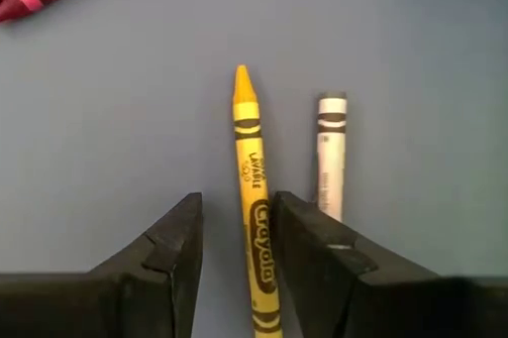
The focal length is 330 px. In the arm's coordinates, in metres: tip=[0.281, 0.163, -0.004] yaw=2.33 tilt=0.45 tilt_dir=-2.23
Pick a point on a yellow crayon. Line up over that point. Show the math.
Yellow crayon: at (250, 212)
Going straight down, the gripper lands at: (240, 210)
Gap right in the image ≈ 0.004 m
Gap up in the image ≈ -0.001 m
Image right, in the arm's axes = (cos(yaw), sin(yaw)) = (cos(2.33), sin(2.33)) = (-0.688, 0.725)
Image up, in the arm's axes = (-sin(yaw), cos(yaw)) = (-0.725, -0.688)
Move = gap right · image right + gap up · image up = 0.004 · (-0.688, 0.725) + (-0.001) · (-0.725, -0.688) = (-0.002, 0.004) m
Target = tip + move = (0.281, 0.163) + (-0.002, 0.004) = (0.279, 0.167) m
Distance to move = √((-0.002)² + 0.004²) = 0.004 m
Lined up to begin with (within 0.02 m)? 0.004 < 0.02, so yes
